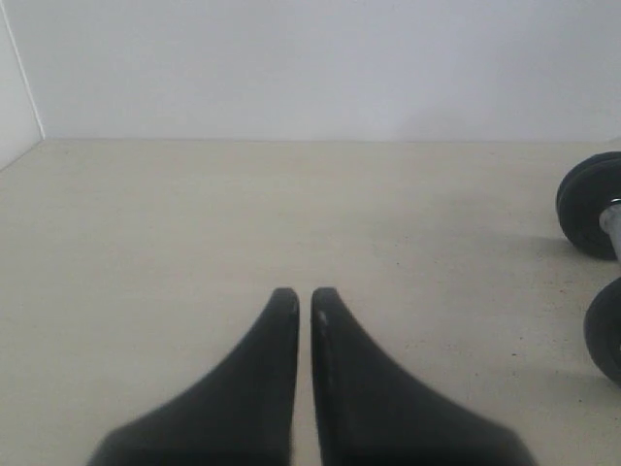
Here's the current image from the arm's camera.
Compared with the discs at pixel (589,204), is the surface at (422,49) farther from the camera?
Yes
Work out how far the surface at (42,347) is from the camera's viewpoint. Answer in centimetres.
About 32.8 cm
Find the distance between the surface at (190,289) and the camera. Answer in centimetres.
About 37.8 cm
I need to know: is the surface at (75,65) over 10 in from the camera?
Yes
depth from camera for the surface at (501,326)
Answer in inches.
About 13.2 in
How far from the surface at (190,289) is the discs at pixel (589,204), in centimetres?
About 32.3 cm
